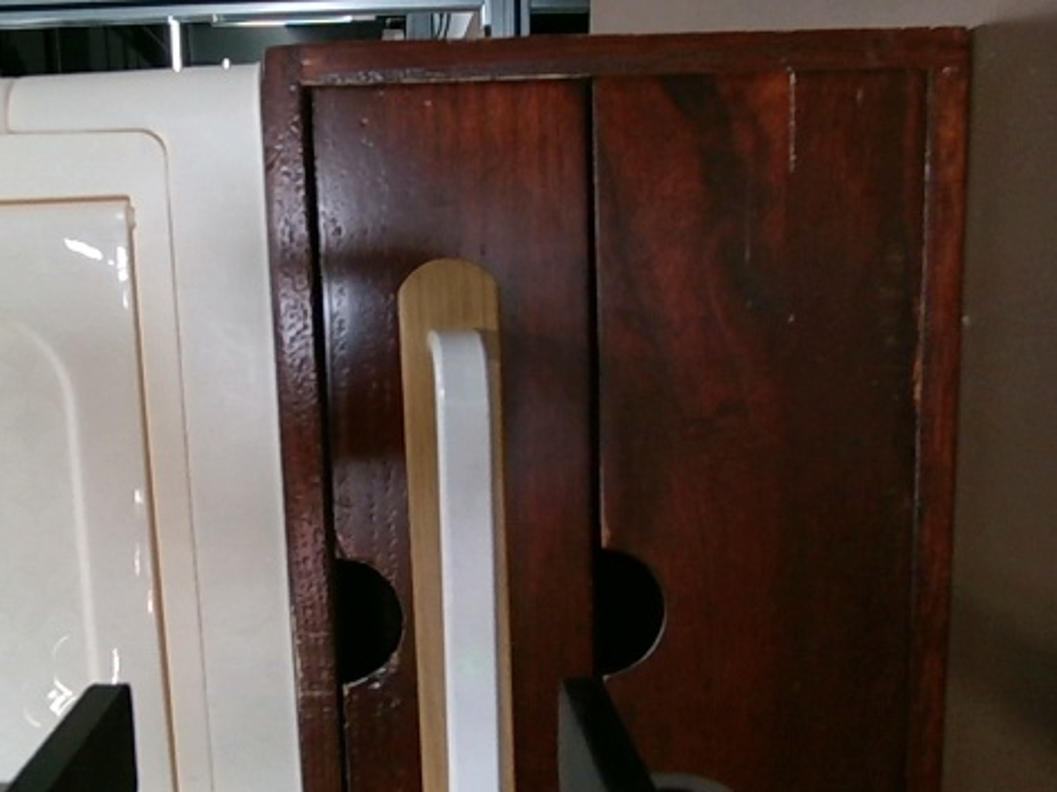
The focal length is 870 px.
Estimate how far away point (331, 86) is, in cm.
24.3
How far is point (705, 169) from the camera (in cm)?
24.9
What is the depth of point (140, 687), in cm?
27.0
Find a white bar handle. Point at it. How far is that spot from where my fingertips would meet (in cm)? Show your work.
Where the fingertips would meet: at (336, 663), depth ≈ 16.3 cm
White bar handle: at (463, 362), depth ≈ 22.6 cm
Ahead = object depth − fingertip depth = 22.6 − 16.3 = 6.3 cm
Right of the fingertips ≈ 2.8 cm
Down from the fingertips ≈ -5.8 cm
Distance = √(ahead² + right² + down²) = √(6.3² + 2.8² + (-5.8)²) = 9.0 cm
